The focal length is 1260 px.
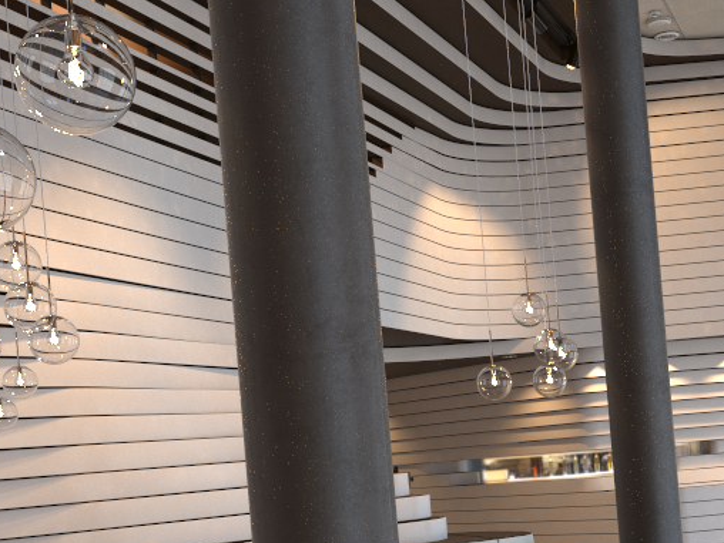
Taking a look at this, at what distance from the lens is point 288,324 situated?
3121mm

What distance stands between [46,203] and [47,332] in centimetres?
378

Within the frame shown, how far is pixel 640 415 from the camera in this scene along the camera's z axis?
7.10 meters

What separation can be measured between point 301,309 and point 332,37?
2.27 feet

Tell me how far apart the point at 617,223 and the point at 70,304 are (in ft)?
11.2

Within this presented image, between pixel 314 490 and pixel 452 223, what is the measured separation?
12.0m

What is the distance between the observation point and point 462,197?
15.2 m

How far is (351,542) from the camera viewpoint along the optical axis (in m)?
3.05

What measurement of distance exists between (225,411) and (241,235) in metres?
6.23

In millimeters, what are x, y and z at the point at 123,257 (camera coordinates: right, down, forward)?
(-1581, -77, 8693)

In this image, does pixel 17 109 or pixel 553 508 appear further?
pixel 553 508

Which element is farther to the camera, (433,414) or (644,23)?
(433,414)

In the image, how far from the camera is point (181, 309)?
9.30 metres

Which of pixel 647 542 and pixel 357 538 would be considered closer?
pixel 357 538

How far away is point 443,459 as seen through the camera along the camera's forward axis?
57.9ft

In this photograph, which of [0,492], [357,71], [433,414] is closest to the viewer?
[357,71]

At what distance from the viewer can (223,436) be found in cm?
903

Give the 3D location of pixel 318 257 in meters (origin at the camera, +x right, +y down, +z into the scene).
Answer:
(-0.10, -0.03, 3.15)

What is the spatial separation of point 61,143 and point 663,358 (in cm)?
397

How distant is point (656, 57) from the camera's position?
48.7ft

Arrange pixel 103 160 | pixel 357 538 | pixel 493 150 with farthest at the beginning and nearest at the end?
pixel 493 150
pixel 103 160
pixel 357 538

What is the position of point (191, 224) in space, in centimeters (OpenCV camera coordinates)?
(-124, -33, 957)

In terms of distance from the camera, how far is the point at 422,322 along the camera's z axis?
45.1ft
